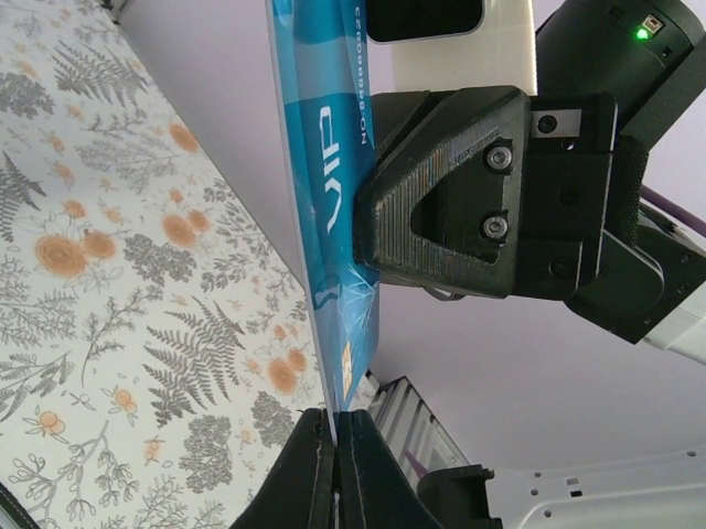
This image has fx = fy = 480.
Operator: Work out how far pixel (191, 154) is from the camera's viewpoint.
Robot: 61.5 centimetres
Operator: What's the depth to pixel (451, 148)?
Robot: 12.1 centimetres
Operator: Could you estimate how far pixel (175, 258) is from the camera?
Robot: 48.7 centimetres
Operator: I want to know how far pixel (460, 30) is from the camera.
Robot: 16.1 centimetres
